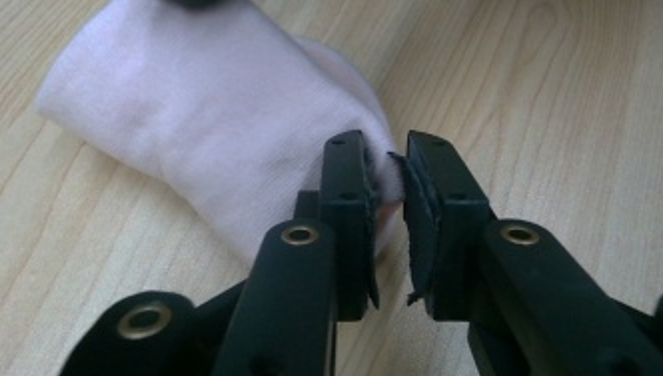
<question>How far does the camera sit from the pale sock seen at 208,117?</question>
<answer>The pale sock seen at 208,117 sits about 0.102m away.</answer>
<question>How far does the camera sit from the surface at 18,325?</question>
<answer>The surface at 18,325 sits about 0.115m away.</answer>
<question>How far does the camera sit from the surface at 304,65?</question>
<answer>The surface at 304,65 sits about 0.095m away.</answer>
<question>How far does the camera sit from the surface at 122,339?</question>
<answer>The surface at 122,339 sits about 0.055m away.</answer>
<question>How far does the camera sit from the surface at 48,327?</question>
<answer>The surface at 48,327 sits about 0.115m away.</answer>
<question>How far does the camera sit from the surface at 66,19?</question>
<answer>The surface at 66,19 sits about 0.159m away.</answer>
